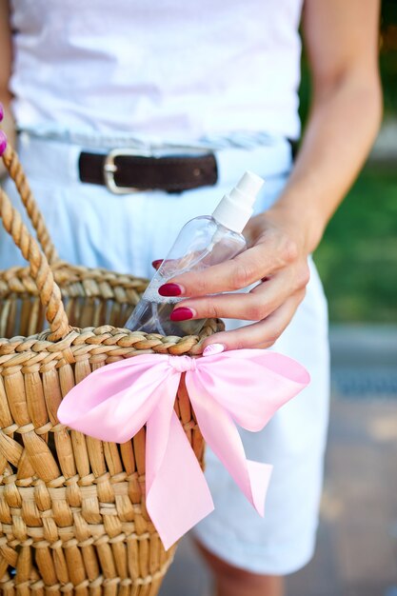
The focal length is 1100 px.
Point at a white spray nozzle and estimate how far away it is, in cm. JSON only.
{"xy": [239, 203], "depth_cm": 80.3}
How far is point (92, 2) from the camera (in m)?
0.973
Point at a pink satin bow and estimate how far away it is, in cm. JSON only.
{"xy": [167, 437], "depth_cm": 77.4}
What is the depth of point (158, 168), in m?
0.973
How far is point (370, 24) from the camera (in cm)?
106.5
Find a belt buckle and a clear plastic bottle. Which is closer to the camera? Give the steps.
Belt buckle: pixel (113, 168), depth ≈ 97.7 cm
Clear plastic bottle: pixel (196, 257), depth ≈ 83.7 cm
Compare the depths: 83.7 < 97.7
Closer: clear plastic bottle
